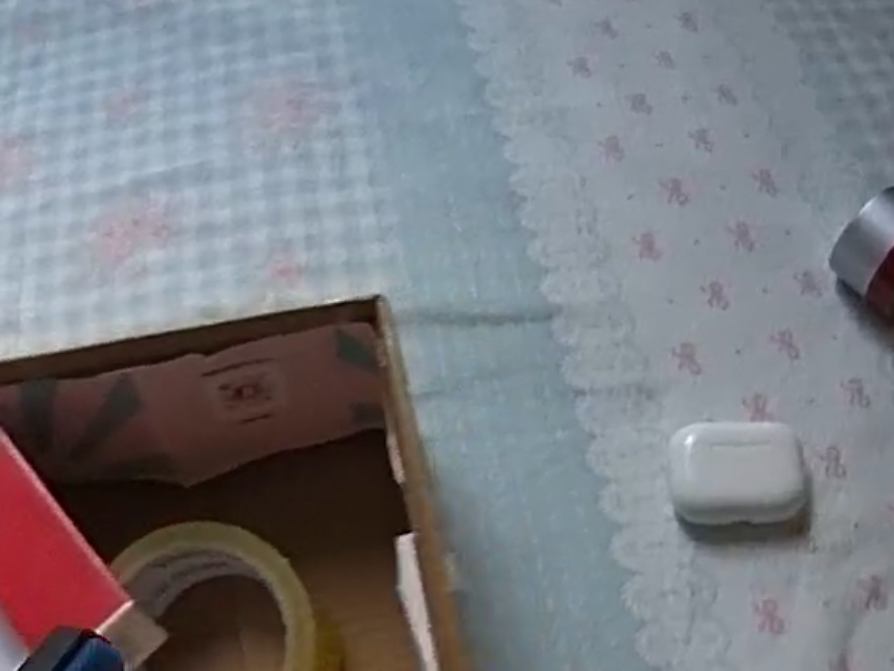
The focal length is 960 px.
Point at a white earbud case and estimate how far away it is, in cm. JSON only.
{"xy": [735, 475], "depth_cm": 39.2}
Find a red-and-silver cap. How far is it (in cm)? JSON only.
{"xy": [893, 247], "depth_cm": 41.4}
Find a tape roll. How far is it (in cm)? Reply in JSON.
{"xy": [231, 646], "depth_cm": 37.1}
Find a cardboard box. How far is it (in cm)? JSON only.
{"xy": [429, 646], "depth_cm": 29.0}
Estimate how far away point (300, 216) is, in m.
0.465
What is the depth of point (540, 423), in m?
0.420
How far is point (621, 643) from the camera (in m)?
0.376
